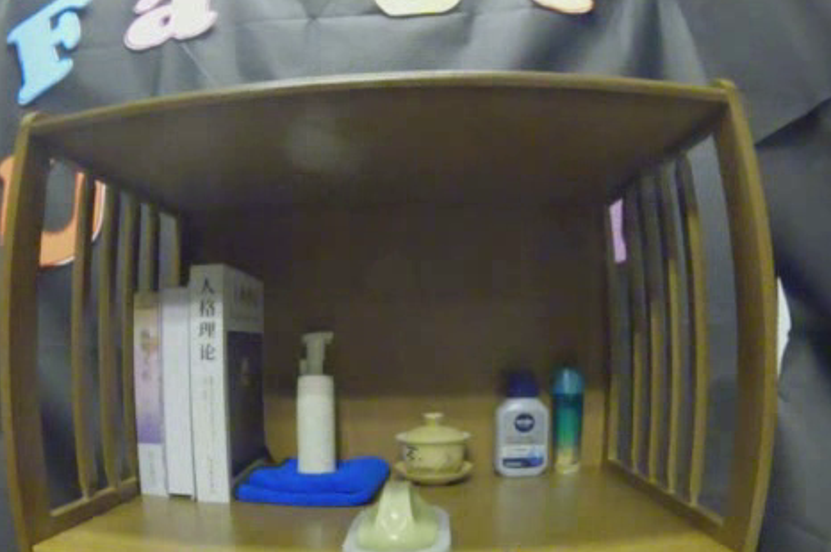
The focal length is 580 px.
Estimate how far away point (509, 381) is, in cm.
68.4
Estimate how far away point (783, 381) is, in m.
0.856
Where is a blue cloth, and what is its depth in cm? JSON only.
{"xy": [273, 485], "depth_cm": 56.0}
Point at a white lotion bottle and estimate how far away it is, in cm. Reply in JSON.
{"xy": [314, 387], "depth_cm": 66.1}
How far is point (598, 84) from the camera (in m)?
0.357
